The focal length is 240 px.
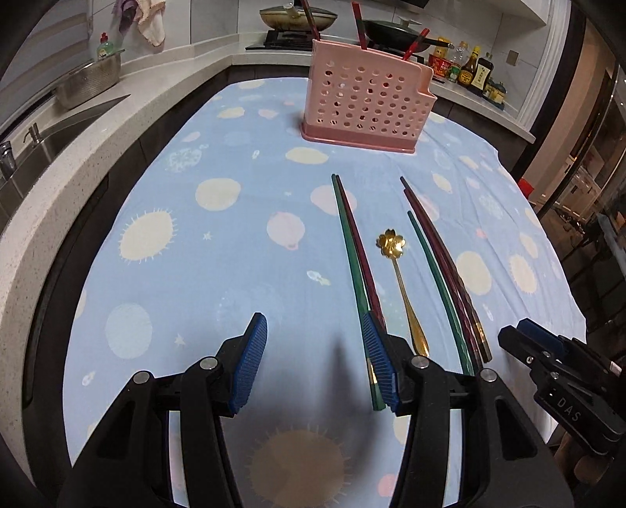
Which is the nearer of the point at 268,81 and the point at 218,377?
the point at 218,377

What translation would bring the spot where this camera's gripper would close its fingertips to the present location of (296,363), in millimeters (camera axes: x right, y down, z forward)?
(-11, 39, 19)

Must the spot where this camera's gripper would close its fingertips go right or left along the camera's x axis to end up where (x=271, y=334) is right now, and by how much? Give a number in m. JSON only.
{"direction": "left", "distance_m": 0.029}

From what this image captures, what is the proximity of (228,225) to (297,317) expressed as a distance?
10.5 cm

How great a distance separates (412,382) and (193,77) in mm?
596

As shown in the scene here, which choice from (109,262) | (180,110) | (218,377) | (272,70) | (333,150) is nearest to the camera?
(218,377)

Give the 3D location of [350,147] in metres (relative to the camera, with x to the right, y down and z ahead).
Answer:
(0.053, -0.150, 0.315)

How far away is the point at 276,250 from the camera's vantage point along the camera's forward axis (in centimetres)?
20.0

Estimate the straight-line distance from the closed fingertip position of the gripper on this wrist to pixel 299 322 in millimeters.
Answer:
41

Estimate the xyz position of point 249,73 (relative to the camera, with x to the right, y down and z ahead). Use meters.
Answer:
(-0.209, -0.585, 0.599)

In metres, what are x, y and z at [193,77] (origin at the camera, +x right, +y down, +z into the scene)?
(-0.258, -0.377, 0.365)

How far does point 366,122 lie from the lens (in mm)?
293

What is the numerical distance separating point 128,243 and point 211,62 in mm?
562

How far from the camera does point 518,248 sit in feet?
0.835

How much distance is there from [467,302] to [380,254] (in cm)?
9.9

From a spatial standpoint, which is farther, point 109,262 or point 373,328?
point 109,262

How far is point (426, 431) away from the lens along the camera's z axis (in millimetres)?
45

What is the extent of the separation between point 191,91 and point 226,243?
427mm

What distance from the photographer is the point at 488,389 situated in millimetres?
55

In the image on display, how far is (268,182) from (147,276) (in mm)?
155

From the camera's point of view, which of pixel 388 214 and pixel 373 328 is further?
pixel 388 214

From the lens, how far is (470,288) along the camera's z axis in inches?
8.03

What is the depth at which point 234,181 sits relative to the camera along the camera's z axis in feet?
0.796

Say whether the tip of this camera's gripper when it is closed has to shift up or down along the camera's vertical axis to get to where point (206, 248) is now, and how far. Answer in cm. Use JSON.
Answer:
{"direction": "up", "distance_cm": 3.9}

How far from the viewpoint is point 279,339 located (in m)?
0.158

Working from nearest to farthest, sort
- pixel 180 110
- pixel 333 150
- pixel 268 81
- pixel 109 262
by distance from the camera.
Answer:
pixel 109 262 → pixel 333 150 → pixel 180 110 → pixel 268 81

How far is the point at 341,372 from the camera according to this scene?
14.9 centimetres
